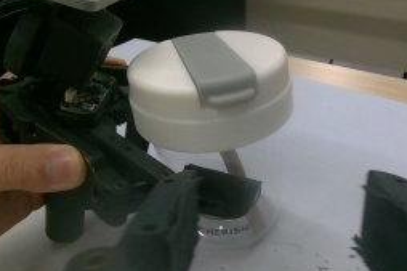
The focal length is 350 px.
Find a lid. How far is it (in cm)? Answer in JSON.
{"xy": [210, 85], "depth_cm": 13.9}
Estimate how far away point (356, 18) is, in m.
1.393
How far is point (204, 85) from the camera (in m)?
0.139
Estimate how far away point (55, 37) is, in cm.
14.1
